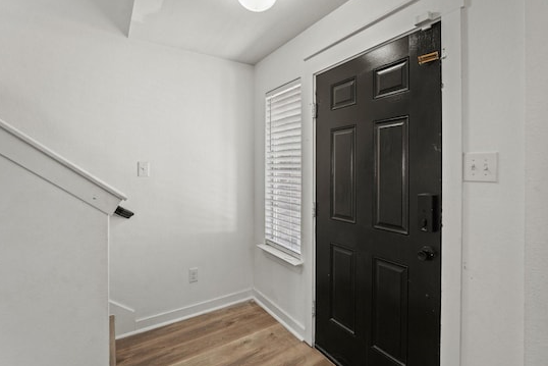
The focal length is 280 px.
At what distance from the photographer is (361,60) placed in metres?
1.63

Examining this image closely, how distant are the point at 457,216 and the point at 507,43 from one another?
0.70 meters

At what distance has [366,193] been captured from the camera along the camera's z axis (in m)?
1.63

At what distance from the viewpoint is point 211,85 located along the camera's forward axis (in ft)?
8.58

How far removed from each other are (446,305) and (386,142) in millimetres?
815

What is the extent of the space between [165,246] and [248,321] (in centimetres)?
94

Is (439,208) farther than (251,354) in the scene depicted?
No

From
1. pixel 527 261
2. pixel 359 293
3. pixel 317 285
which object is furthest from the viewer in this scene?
pixel 317 285

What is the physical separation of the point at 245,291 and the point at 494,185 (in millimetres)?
2364

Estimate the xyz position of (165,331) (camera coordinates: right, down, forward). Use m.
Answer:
(-0.86, 1.18, 2.36)

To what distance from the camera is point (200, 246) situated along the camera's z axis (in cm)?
262

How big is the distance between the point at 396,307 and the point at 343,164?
0.85 meters

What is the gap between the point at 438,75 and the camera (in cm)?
123

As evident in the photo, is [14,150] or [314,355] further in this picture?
[314,355]

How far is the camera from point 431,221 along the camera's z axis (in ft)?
4.20

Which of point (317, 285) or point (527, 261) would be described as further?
point (317, 285)

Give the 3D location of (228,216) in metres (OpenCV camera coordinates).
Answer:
(-0.43, 0.32, 2.76)

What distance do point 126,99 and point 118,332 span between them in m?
1.81

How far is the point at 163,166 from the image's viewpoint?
243 centimetres

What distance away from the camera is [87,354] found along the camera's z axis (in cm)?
128

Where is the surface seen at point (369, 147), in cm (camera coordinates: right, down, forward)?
(55, -21, 159)

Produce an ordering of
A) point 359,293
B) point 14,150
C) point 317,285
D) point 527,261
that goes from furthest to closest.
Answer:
point 317,285 → point 359,293 → point 14,150 → point 527,261

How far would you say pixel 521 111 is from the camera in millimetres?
991
